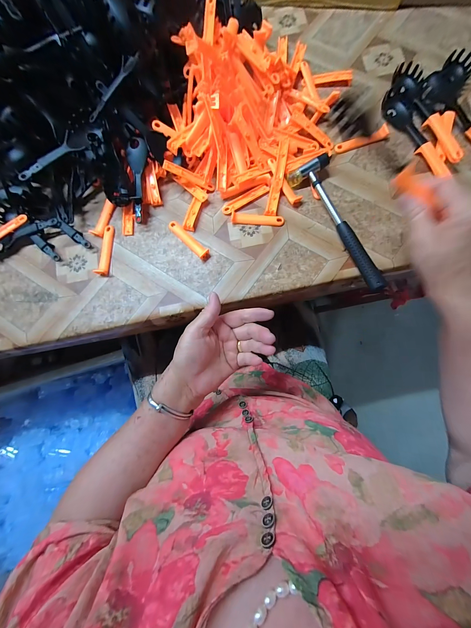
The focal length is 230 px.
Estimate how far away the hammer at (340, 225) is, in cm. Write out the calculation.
Edges: (315, 157), (375, 291)
Physical span across the view ≈ 20.7 cm
Apparent span = √((375 - 315)² + (291 - 157)²) = 147 px
Distance = focal length × physical span / apparent span = 230 × 20.7 / 147 = 32.4 cm
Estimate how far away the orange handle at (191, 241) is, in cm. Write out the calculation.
Edges: (170, 222), (208, 258)
Physical span across the view ≈ 7.8 cm
Apparent span = √((208 - 170)² + (258 - 222)²) = 52 px
Distance = focal length × physical span / apparent span = 230 × 7.8 / 52 = 34.5 cm
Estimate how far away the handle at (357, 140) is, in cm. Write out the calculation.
Edges: (332, 153), (389, 129)
Physical span across the view ≈ 9.3 cm
Apparent span = √((389 - 332)² + (153 - 129)²) = 62 px
Distance = focal length × physical span / apparent span = 230 × 9.3 / 62 = 34.5 cm
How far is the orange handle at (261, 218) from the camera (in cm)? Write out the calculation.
Edges: (231, 217), (284, 222)
Physical span across the view ≈ 7.8 cm
Apparent span = √((284 - 231)² + (222 - 217)²) = 53 px
Distance = focal length × physical span / apparent span = 230 × 7.8 / 53 = 33.8 cm
